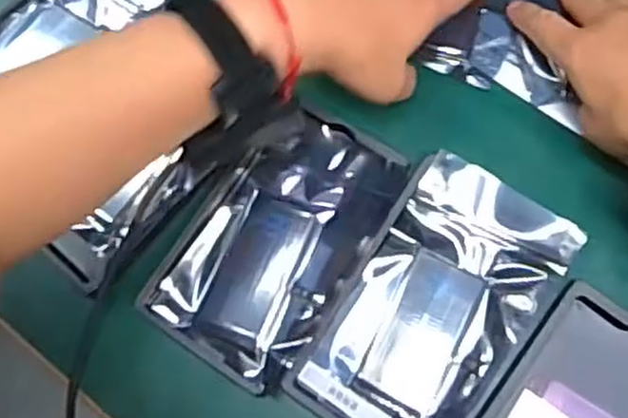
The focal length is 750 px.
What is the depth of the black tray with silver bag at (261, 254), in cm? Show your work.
Edge pixels: (359, 136), (206, 359)
Actual size ≈ 16.0 cm
Size in the image = √((359 − 206)² + (359 − 136)²) = 270 px
Distance = focal length × actual size ÷ size in the image = 750 × 16.0 ÷ 270 = 44.4 cm
